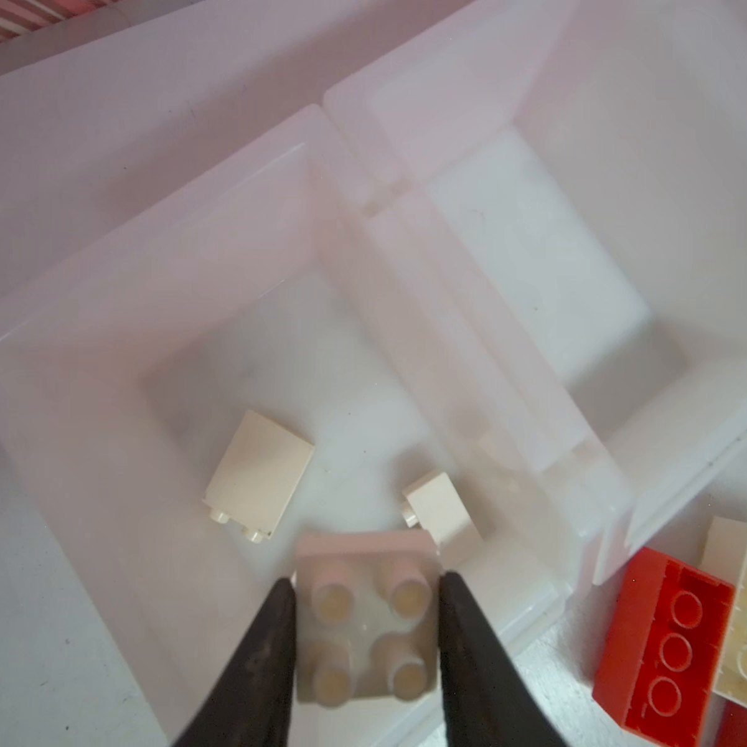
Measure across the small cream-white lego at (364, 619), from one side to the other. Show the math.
Actual size ≈ 2.8 cm
Edges: (297, 621), (436, 617)
Apparent size = √((436 - 297)² + (621 - 617)²) = 139 px
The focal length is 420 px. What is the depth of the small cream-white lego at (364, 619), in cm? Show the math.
Distance from the camera = focal length · actual size / apparent size = 420 · 2.8 / 139 = 8.5 cm
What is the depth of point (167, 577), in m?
0.119
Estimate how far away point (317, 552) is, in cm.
8.5
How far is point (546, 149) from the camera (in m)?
0.205
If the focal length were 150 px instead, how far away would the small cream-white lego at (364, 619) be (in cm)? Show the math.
Distance from the camera = focal length · actual size / apparent size = 150 · 2.8 / 139 = 3.0 cm
